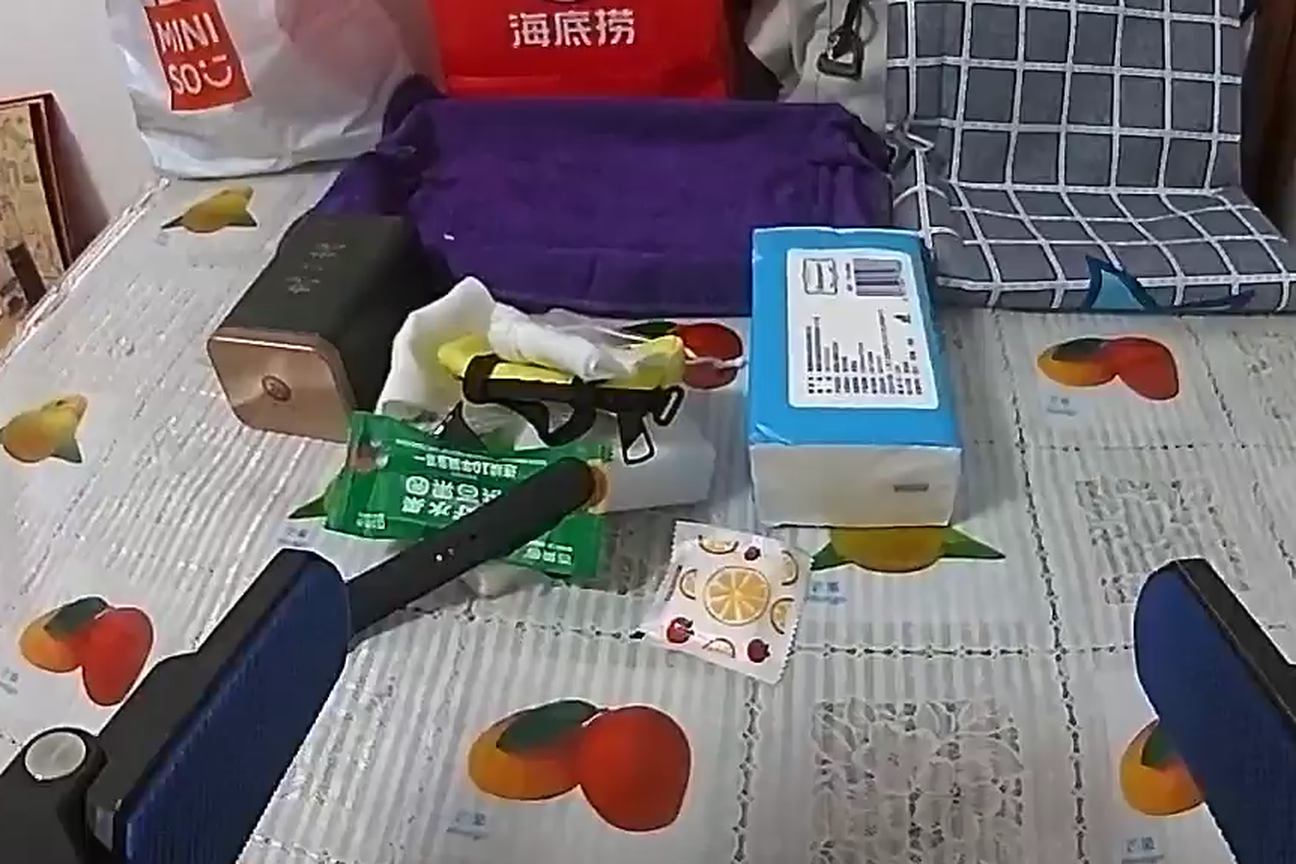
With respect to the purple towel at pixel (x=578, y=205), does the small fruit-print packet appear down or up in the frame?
down

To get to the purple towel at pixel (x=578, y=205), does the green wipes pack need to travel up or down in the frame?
up

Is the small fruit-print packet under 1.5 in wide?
no

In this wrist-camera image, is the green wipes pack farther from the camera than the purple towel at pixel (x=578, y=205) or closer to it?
closer

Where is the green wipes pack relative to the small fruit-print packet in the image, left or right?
left

